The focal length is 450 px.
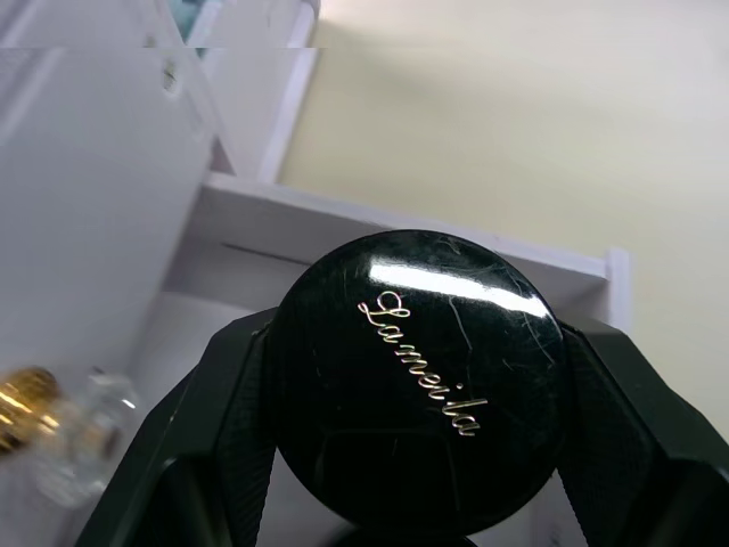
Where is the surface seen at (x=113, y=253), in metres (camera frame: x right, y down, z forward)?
(-0.050, -0.004, 0.090)

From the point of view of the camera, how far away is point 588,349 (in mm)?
71

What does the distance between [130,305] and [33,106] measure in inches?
1.78

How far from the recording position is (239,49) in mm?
145

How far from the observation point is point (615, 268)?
0.114 metres

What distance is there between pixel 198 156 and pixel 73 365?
0.196 ft

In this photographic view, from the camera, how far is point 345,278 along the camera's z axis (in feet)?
0.238

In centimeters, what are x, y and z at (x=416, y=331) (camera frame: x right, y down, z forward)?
(0.8, 0.9, 7.0)

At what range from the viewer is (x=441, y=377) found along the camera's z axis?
6.8 centimetres

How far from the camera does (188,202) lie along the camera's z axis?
0.378 ft

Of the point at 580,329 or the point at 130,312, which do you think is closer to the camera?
the point at 580,329

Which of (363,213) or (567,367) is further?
(363,213)

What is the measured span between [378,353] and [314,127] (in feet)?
0.515

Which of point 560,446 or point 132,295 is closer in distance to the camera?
point 560,446

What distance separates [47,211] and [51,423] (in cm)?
3.7

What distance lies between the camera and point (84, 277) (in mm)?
83

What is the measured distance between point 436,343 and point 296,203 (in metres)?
0.065

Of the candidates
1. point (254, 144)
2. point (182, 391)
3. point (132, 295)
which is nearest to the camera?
point (182, 391)

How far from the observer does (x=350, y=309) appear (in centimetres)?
7.1

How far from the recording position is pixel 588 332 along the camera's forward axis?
2.92 inches

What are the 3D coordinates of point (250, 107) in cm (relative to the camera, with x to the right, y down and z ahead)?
(-4.0, -5.8, 15.8)

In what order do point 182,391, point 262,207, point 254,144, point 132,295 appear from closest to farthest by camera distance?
point 182,391, point 132,295, point 262,207, point 254,144

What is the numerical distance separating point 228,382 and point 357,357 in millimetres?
19
